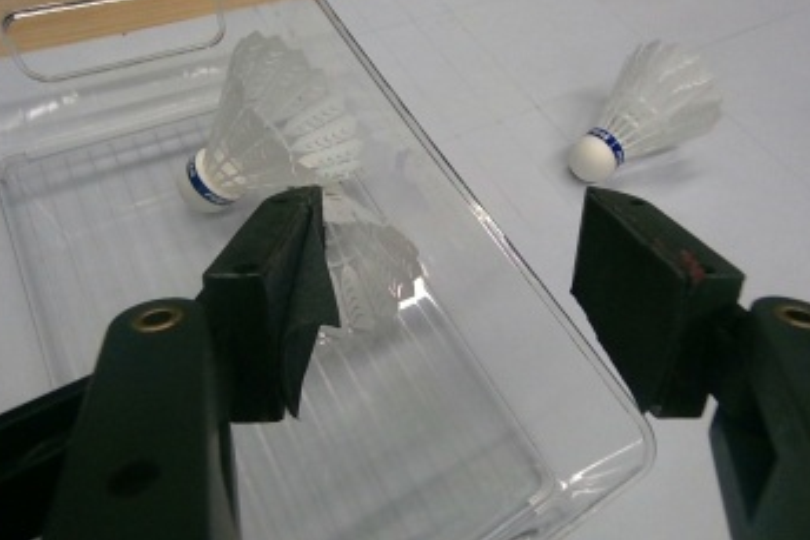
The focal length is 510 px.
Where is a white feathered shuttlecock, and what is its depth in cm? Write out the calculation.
Pixel: (281, 154)
Endpoints: (218, 114), (349, 174)
Apparent span = √((349 - 218)² + (174 - 114)²) = 144 px
Actual span ≈ 5.5 cm
Distance from the camera = focal length · actual span / apparent span = 510 · 5.5 / 144 = 19.5 cm
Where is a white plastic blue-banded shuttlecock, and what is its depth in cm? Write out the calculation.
Pixel: (662, 102)
Endpoints: (619, 73), (655, 150)
Apparent span = √((655 - 619)² + (150 - 73)²) = 85 px
Actual span ≈ 4.9 cm
Distance from the camera = focal length · actual span / apparent span = 510 · 4.9 / 85 = 29.4 cm
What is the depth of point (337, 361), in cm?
21.5
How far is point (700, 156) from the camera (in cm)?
31.3
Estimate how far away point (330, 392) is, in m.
0.21
